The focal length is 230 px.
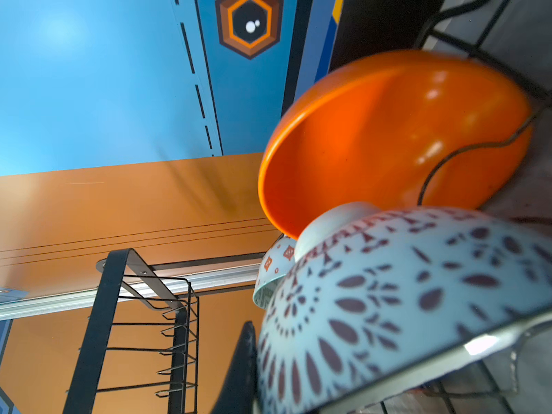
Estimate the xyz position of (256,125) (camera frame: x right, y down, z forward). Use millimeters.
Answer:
(-21, -79, 239)

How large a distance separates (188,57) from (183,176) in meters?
0.155

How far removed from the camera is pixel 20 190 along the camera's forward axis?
26.1cm

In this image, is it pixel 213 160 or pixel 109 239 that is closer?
pixel 213 160

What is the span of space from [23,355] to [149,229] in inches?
28.01

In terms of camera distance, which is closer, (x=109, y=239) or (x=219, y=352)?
(x=109, y=239)

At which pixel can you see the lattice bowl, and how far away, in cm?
(407, 304), 5.0 cm

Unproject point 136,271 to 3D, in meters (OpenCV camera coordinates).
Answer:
(-0.148, 0.064, 0.241)

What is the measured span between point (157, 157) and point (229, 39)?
14.8 cm

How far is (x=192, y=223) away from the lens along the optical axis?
0.425 metres

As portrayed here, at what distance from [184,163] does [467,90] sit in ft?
0.848

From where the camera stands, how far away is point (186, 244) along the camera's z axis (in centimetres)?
51.6

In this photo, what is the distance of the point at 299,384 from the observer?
0.054 meters

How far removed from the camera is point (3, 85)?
15.7cm

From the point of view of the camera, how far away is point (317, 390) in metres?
0.051

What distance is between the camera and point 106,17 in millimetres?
136

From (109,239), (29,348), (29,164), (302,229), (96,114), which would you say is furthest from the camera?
(29,348)

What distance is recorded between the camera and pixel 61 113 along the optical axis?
186mm
